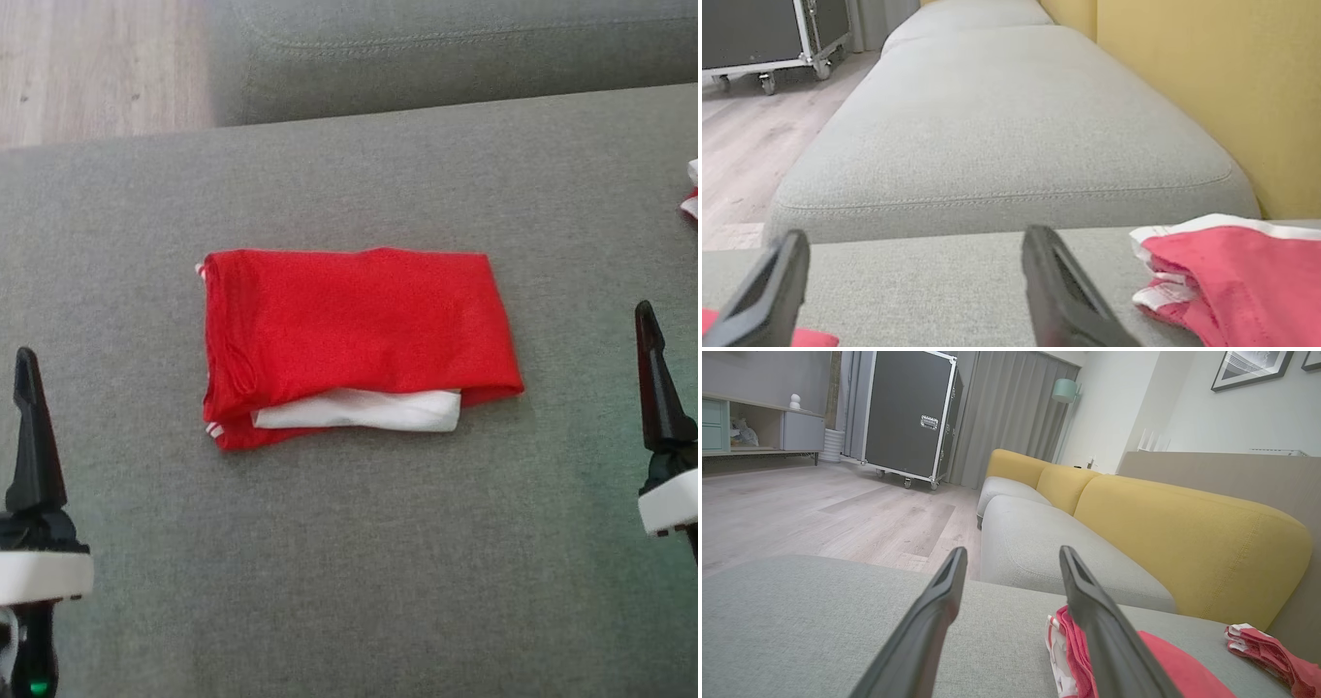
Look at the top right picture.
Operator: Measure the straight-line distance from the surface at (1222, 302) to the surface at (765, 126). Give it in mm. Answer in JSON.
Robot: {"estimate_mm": 2087}
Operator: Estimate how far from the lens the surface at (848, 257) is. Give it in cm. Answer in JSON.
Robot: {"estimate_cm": 38.5}
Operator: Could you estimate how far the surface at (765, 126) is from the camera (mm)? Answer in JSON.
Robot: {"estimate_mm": 2006}
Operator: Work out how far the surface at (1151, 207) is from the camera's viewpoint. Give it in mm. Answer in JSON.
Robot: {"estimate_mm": 573}
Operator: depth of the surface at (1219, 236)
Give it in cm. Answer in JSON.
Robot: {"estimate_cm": 28.3}
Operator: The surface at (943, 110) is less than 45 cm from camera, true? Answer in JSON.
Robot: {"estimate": false}
